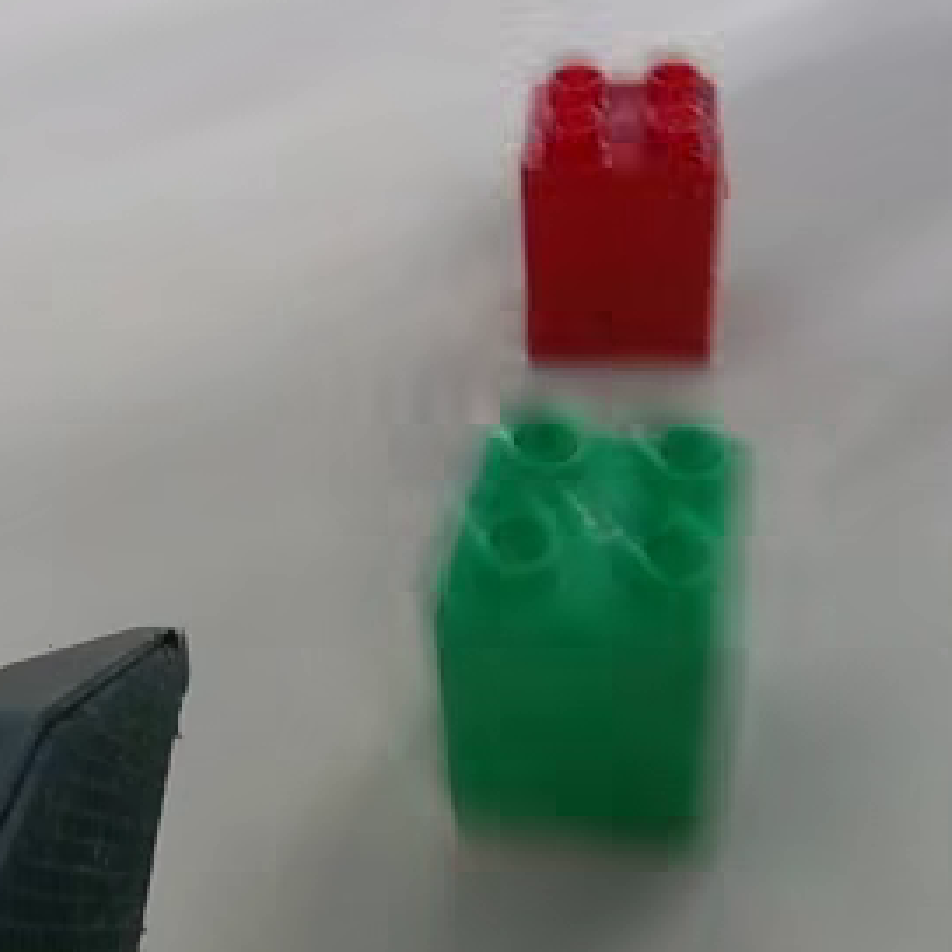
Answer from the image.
[INFO] the red cube at (624, 211) width (real): 3 centimeters
[INFO] nearest pick (the green cube at (589, 631), the red cube at (624, 211)): the green cube
[INFO] length estimate for the red cube at (624, 211): 5 centimeters
